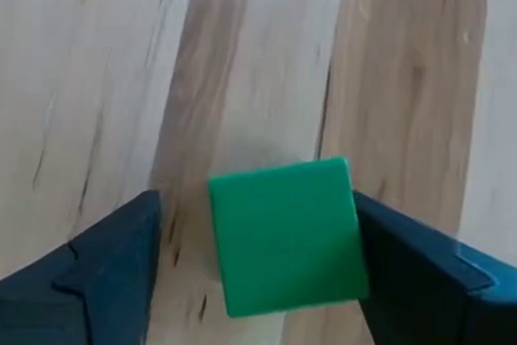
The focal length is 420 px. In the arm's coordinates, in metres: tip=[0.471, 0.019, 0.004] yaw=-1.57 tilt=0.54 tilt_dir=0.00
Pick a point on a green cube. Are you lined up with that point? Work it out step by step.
Green cube: pixel (288, 234)
Going straight down, the gripper lands at: (255, 206)
Offset right in the picture ≈ 0.005 m
Offset up in the picture ≈ -0.006 m
Picture right, in the arm's axes = (cos(yaw), sin(yaw)) = (cos(-1.57), sin(-1.57)) = (0.001, -1.000)
Picture up, in the arm's axes = (-sin(yaw), cos(yaw)) = (1.000, 0.001)
Move = offset right × picture right + offset up × picture up = 0.005 × (0.001, -1.000) + (-0.006) × (1.000, 0.001) = (-0.006, -0.005) m
Goal = tip + move = (0.471, 0.019) + (-0.006, -0.005) = (0.465, 0.014) m
Distance to move = √((-0.006)² + (-0.005)²) = 0.008 m
Lined up (within 0.02 m)? 0.008 < 0.02, so yes
